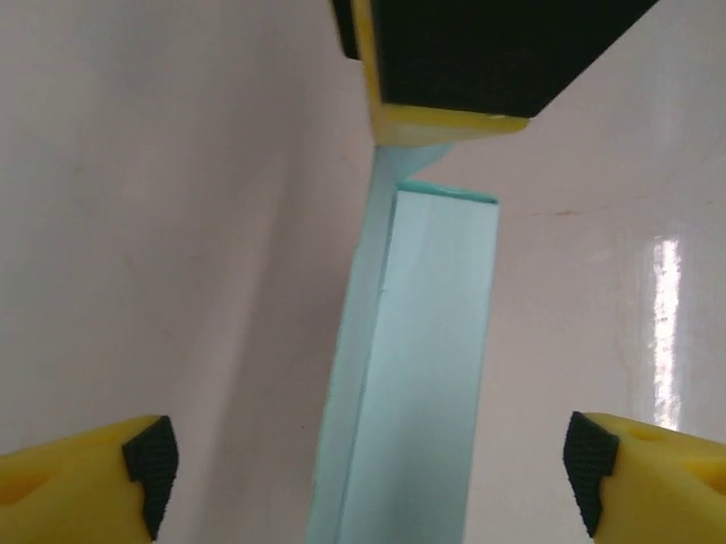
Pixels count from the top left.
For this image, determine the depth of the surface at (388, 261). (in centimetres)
The camera sees the surface at (388, 261) at a depth of 16.7 centimetres.
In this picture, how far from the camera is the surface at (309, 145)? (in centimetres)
Seen from the camera, the surface at (309, 145) lies at a depth of 31.2 centimetres.
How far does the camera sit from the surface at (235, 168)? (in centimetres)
The depth of the surface at (235, 168) is 31.6 centimetres.
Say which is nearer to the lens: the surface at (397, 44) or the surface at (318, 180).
Checking the surface at (397, 44) against the surface at (318, 180), the one with less depth is the surface at (397, 44).
